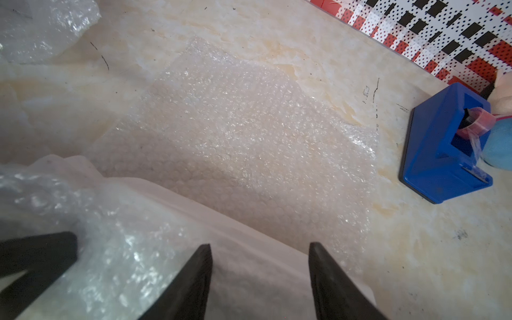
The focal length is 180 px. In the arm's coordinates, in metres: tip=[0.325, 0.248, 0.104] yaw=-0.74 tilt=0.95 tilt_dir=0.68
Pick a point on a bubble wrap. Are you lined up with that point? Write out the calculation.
Bubble wrap: at (224, 135)
Going straight down, the gripper lands at: (238, 257)
Error right in the picture ~ -0.025 m
Error up in the picture ~ 0.125 m
Picture right, in the arm's axes = (cos(yaw), sin(yaw)) = (cos(-0.74), sin(-0.74)) = (0.738, -0.674)
Picture up, in the arm's axes = (-sin(yaw), cos(yaw)) = (0.674, 0.738)
Move = error right * picture right + error up * picture up = -0.025 * (0.738, -0.674) + 0.125 * (0.674, 0.738) = (0.066, 0.109) m
New position = tip + move = (0.325, 0.248) + (0.066, 0.109) = (0.391, 0.357) m
Length of the move = sqrt(0.066**2 + 0.109**2) = 0.127 m
Lined up (within 0.02 m)? 0.127 >= 0.02, so no
